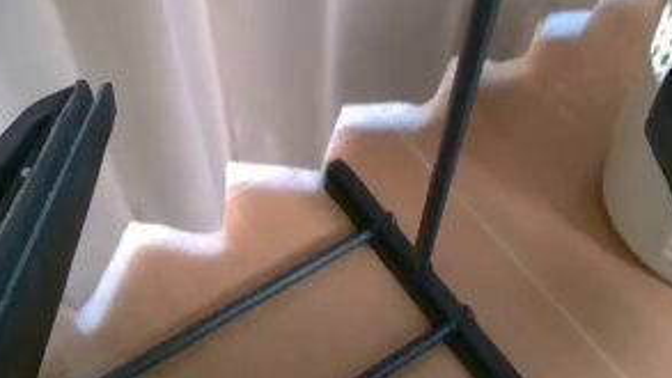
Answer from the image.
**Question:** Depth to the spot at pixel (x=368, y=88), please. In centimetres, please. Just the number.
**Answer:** 111.8

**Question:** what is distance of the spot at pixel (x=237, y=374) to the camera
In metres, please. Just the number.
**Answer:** 0.943

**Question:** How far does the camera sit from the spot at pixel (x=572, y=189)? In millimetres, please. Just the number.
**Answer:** 1117

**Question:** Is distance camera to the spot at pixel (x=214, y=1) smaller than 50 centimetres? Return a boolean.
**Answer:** false

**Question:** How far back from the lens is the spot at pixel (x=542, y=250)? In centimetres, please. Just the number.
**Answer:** 105.3

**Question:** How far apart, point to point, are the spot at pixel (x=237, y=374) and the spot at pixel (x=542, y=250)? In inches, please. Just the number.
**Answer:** 17.6

